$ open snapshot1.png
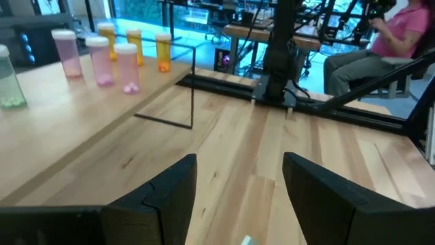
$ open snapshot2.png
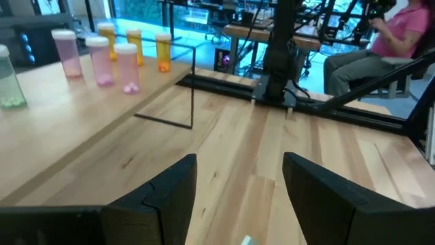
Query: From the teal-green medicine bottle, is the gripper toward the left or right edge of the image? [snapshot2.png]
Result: Right
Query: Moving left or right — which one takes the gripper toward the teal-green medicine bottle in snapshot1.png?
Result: Left
